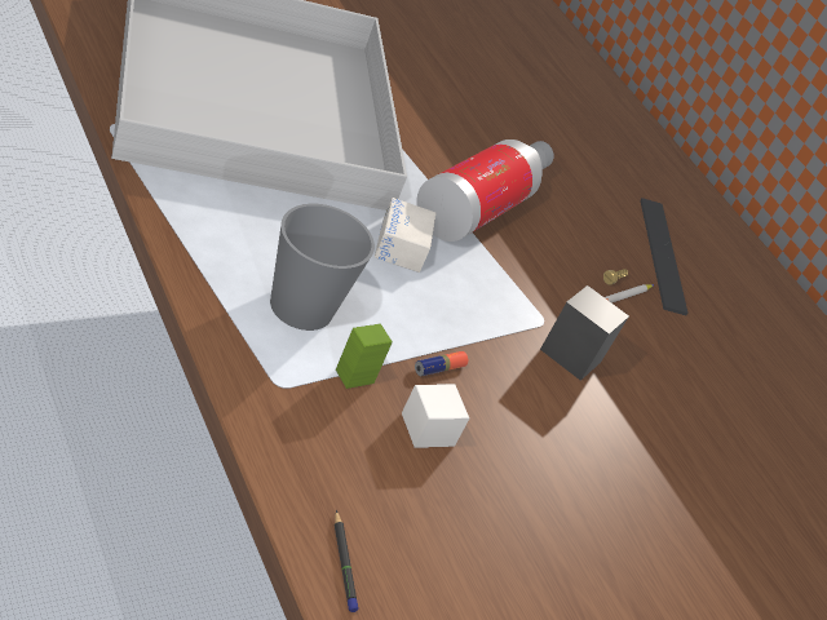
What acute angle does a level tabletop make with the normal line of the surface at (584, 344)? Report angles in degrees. Roughly 0°.
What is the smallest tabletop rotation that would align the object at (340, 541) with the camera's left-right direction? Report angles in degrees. Roughly 79°.
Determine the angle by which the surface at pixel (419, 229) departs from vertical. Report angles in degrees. Roughly 90°.
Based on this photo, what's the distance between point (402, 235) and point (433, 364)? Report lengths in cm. Roughly 15.0 cm.
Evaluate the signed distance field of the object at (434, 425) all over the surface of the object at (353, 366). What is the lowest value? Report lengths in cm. Roughly 3.7 cm.
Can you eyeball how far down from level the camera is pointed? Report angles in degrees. Roughly 39°.
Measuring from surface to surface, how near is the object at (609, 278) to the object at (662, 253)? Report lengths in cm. Roughly 4.0 cm.
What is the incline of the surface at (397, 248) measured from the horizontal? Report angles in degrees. Roughly 90°.
